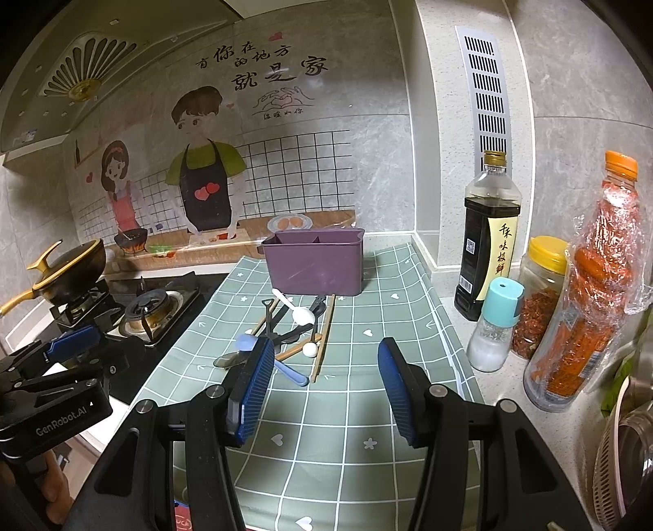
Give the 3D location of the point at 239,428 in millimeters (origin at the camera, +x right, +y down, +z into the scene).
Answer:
(-28, 48, 67)

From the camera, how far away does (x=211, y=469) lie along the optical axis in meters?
0.04

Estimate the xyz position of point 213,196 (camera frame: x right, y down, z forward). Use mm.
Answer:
(-300, -215, 600)

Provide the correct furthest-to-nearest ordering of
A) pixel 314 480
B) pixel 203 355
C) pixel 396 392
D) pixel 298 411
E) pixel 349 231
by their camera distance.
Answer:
1. pixel 349 231
2. pixel 203 355
3. pixel 298 411
4. pixel 314 480
5. pixel 396 392

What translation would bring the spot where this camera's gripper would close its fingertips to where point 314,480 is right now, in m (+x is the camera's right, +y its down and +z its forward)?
(-0.012, 0.156, 0.051)

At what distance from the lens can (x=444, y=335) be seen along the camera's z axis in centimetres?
32.2

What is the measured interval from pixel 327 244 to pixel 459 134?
0.962 feet

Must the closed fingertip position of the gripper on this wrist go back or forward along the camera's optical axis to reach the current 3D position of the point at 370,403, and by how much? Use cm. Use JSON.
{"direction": "forward", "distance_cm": 12.9}

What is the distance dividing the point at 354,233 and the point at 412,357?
0.873 feet

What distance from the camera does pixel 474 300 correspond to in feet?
1.12

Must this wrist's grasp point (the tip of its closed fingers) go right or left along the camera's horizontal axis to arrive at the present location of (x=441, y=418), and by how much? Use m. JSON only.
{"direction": "right", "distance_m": 0.034}

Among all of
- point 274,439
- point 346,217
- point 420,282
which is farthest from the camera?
point 346,217

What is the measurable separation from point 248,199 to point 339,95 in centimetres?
33.7

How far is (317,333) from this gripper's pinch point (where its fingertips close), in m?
0.26

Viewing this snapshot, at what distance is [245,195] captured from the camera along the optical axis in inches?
23.31

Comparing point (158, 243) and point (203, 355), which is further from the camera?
point (158, 243)

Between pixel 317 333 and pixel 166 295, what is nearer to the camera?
pixel 317 333

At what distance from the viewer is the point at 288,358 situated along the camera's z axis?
34.2 centimetres

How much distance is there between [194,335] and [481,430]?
43.8 centimetres

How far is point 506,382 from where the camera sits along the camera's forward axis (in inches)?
9.45

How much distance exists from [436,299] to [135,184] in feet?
2.91

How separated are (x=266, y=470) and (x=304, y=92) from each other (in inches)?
26.18

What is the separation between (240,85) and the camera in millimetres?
451

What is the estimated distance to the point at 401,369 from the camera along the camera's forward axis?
9.0cm

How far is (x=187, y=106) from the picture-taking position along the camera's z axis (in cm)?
47.8

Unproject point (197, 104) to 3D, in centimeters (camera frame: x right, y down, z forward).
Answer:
(-33.3, -44.9, 47.6)

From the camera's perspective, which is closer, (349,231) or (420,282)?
(420,282)
